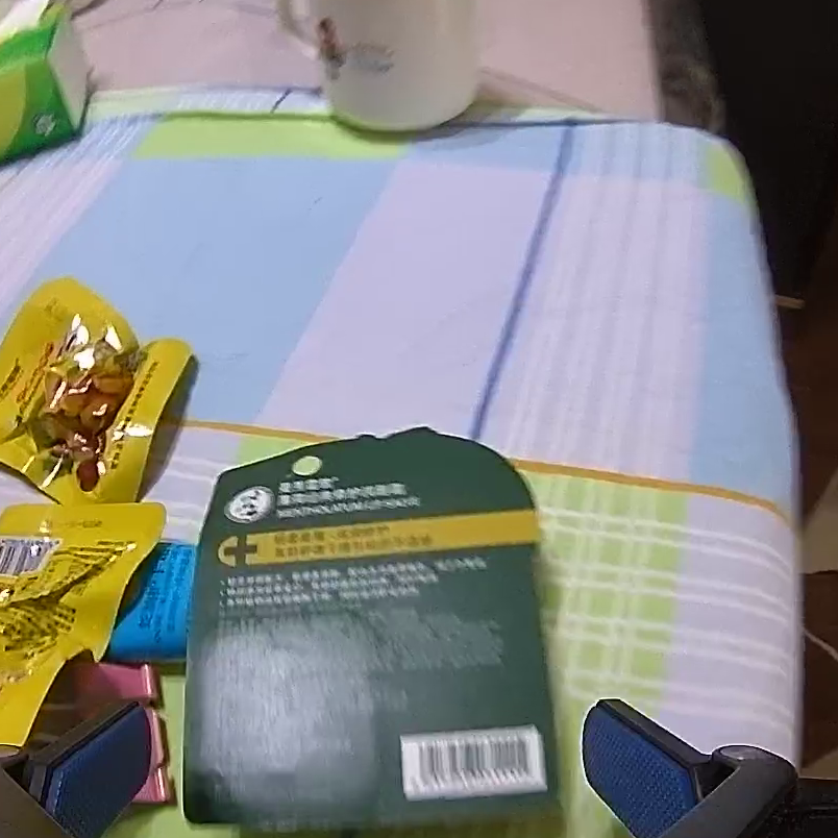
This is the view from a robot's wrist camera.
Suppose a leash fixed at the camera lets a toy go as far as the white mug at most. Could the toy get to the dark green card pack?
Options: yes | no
yes
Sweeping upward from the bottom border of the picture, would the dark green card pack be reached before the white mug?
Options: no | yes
yes
